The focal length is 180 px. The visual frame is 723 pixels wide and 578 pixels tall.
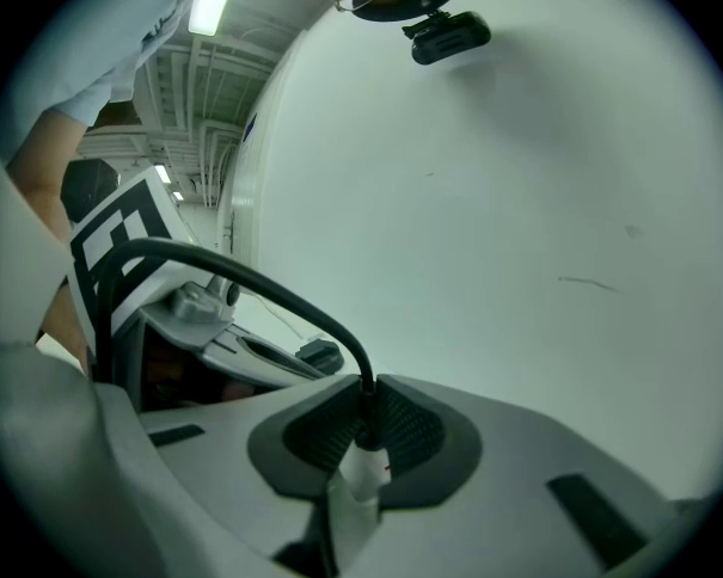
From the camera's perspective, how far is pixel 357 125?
0.19 metres

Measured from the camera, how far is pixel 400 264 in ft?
0.64

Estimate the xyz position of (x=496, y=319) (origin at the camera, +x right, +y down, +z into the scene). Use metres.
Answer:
(0.113, 0.026, 0.128)

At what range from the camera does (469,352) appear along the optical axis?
152 millimetres

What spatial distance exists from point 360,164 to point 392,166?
0.06 meters

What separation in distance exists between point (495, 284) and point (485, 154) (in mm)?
107

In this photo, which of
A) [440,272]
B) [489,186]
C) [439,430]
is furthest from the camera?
[440,272]

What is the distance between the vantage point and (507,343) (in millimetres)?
123

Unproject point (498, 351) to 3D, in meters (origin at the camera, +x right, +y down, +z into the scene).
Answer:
(0.119, 0.055, 0.129)

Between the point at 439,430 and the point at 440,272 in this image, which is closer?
the point at 439,430

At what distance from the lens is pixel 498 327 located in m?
0.13

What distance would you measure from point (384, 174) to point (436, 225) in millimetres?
89

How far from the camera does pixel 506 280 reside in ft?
0.39

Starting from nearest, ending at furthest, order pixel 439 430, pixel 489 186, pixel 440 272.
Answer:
pixel 439 430, pixel 489 186, pixel 440 272

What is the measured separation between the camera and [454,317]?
15.9 centimetres

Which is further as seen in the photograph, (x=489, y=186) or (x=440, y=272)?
(x=440, y=272)

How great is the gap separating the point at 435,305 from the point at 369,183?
0.537 feet

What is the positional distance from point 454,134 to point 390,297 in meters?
0.18

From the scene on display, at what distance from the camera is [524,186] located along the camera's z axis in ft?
0.31

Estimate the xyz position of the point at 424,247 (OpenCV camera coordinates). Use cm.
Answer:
(6.2, -4.1, 17.0)

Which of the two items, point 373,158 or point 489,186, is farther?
point 373,158

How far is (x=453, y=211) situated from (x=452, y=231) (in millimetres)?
17

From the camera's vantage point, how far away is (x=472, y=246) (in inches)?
5.29
